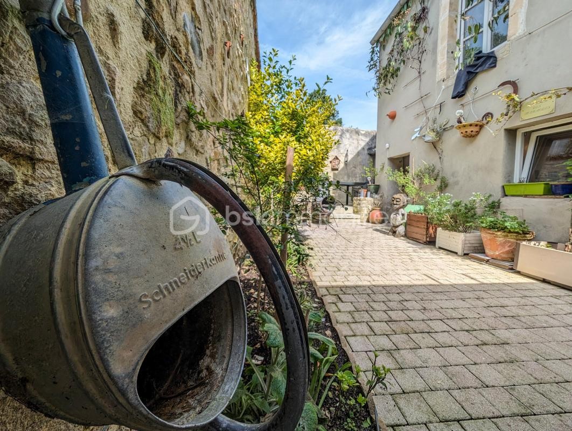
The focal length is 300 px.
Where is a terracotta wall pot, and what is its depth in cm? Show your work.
Position in the image: (502, 243)
Edges: (483, 244), (534, 237)
Apparent span = √((534 - 483)² + (244 - 237)²) = 51 px
Physical span ≈ 41.1 cm
Depth = focal length × physical span / apparent span = 300 × 41.1 / 51 = 241.8 cm
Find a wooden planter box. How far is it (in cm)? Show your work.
Position in the image: (460, 241)
Edges: (437, 238), (482, 245)
Apparent span = √((482 - 437)² + (245 - 238)²) = 46 px
Physical span ≈ 41.7 cm
Depth = focal length × physical span / apparent span = 300 × 41.7 / 46 = 272.0 cm
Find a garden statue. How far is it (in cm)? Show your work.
Position in the image: (398, 215)
Edges: (396, 237), (399, 193)
Apparent span = √((399 - 396)² + (237 - 193)²) = 44 px
Physical span ≈ 55.9 cm
Depth = focal length × physical span / apparent span = 300 × 55.9 / 44 = 381.1 cm
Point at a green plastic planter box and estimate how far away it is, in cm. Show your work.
Position in the image: (527, 189)
Edges: (504, 189), (550, 188)
Apparent span = √((550 - 504)² + (189 - 188)²) = 46 px
Physical span ≈ 38.7 cm
Depth = focal length × physical span / apparent span = 300 × 38.7 / 46 = 252.4 cm
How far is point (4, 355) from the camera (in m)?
0.628
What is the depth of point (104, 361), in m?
0.600
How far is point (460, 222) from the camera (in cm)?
286.1
